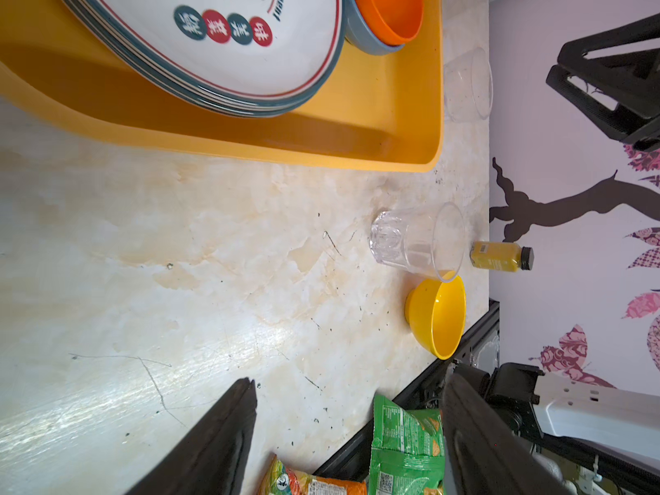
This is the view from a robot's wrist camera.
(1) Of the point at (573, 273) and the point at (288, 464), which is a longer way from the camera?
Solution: point at (573, 273)
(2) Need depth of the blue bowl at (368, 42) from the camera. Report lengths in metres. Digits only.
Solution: 0.27
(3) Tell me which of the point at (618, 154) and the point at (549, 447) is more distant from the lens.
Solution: point at (618, 154)
